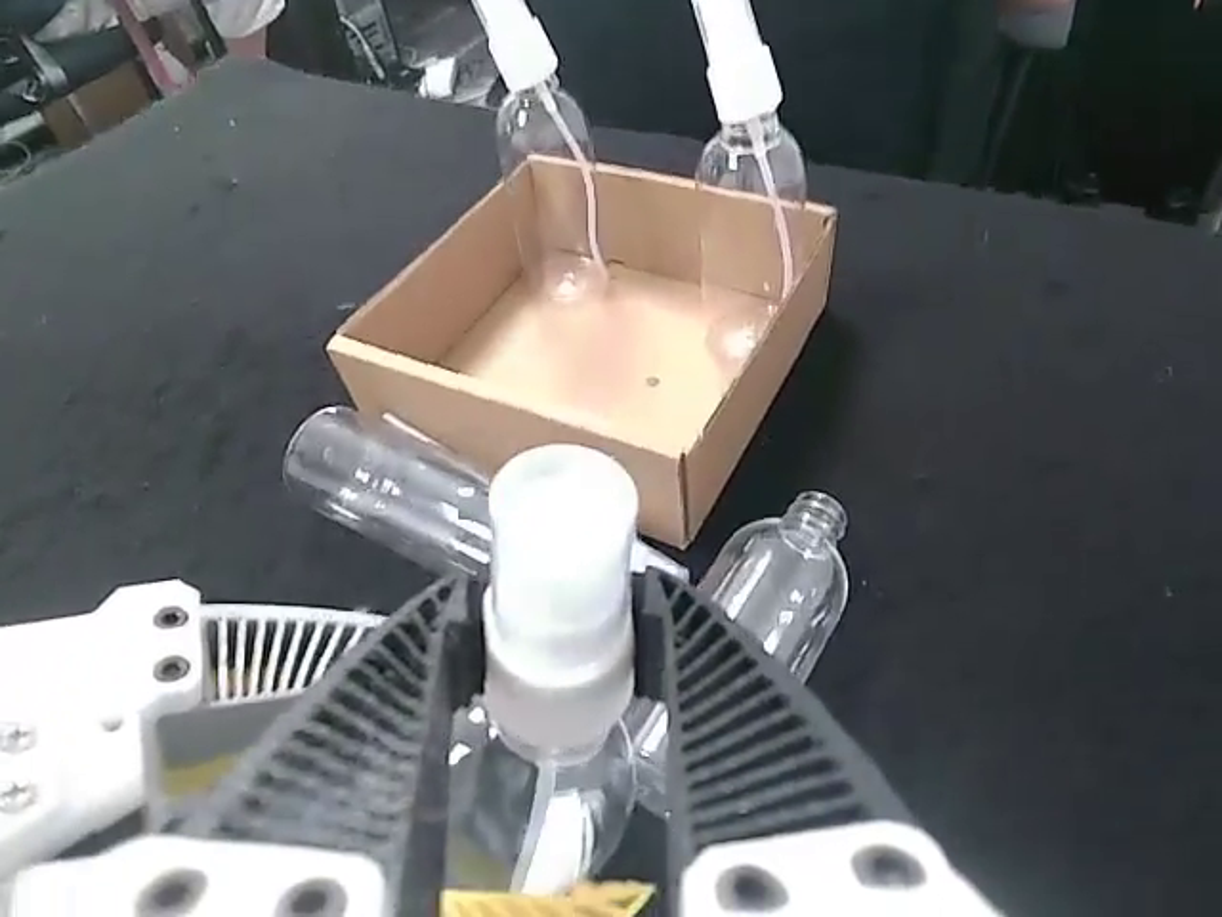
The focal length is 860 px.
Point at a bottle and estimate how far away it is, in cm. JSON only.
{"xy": [541, 123], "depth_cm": 33.8}
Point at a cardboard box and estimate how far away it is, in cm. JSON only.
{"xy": [631, 373], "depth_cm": 34.7}
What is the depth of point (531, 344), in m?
0.36
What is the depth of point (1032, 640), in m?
0.26
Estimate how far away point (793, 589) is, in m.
0.25
